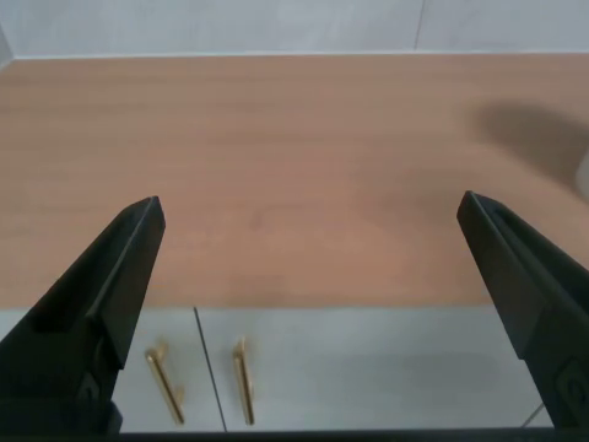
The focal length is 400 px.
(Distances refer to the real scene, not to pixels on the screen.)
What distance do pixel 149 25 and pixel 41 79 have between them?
20.3 cm

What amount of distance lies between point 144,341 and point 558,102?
619 millimetres

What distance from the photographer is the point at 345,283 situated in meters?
0.307

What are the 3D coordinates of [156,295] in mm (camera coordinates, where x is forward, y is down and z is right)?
(296, 56, -105)

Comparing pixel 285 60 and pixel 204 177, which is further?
pixel 285 60

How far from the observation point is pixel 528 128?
1.655 ft

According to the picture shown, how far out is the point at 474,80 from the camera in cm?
62.9

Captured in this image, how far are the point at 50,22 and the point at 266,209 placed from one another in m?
0.607

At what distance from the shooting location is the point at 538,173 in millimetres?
424

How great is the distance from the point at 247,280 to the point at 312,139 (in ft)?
0.752

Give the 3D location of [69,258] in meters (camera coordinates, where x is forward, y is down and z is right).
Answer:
(0.324, 0.031, -0.189)

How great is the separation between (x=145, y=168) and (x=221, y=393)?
25.0 cm

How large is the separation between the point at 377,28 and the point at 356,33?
37 mm

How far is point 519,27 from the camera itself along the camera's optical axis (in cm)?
71.1

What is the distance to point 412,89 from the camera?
60.1 centimetres

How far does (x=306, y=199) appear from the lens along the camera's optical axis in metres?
0.385

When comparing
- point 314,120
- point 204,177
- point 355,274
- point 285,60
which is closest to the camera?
point 355,274

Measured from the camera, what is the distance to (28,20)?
2.211 feet

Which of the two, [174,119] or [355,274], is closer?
[355,274]

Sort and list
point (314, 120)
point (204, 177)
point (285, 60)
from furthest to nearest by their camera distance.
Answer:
point (285, 60) > point (314, 120) > point (204, 177)

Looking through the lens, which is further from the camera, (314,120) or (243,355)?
(314,120)

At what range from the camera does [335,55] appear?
72.1 cm

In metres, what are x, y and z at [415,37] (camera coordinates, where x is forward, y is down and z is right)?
(0.719, -0.331, 0.218)
